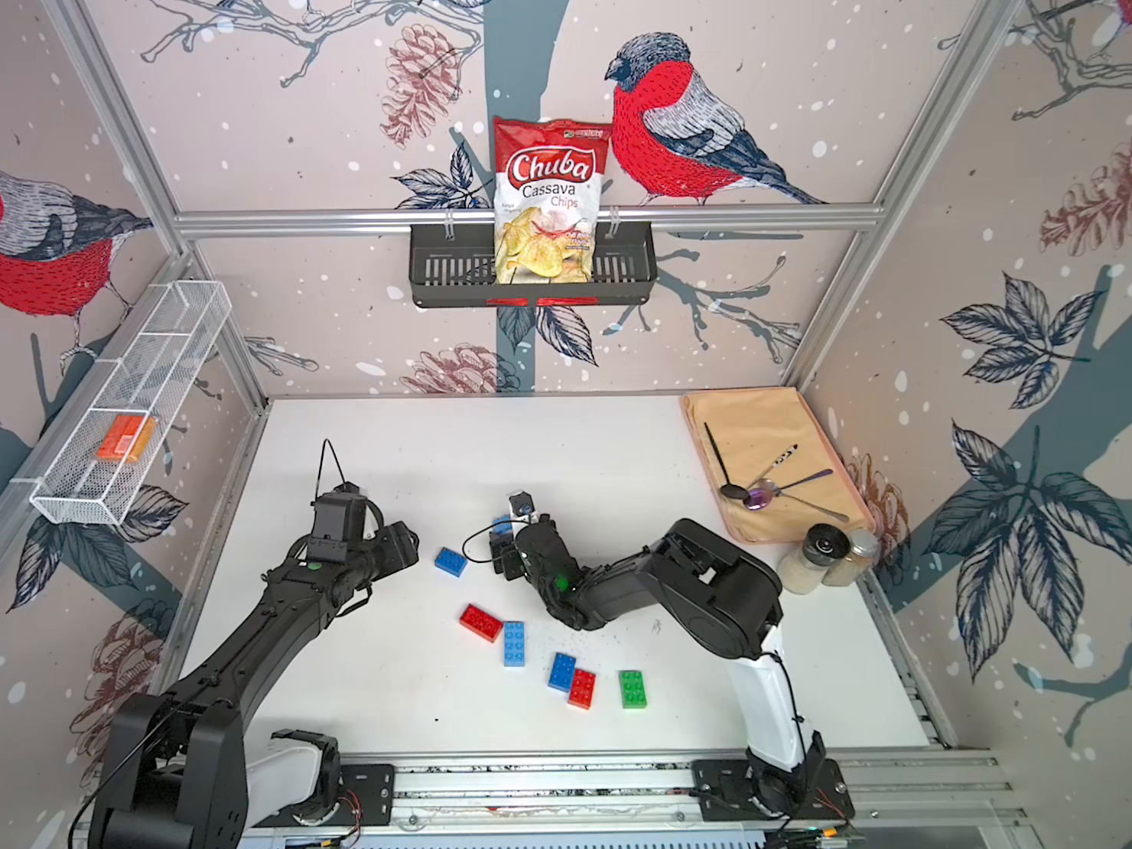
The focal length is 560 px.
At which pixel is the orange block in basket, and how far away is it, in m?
(124, 440), 0.722 m
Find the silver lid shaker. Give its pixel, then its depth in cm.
(864, 544), 86.9 cm
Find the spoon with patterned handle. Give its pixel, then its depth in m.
(785, 457), 1.105 m
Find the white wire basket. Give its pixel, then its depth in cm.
(79, 479), 70.4 cm
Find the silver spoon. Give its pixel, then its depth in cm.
(772, 485), 105.3 cm
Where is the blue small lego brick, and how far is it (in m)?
(561, 674), 0.834 m
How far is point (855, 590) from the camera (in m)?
0.950
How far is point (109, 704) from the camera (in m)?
0.804
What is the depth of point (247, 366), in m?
1.212
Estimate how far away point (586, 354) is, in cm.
123.1
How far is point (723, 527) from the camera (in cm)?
102.1
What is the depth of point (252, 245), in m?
1.017
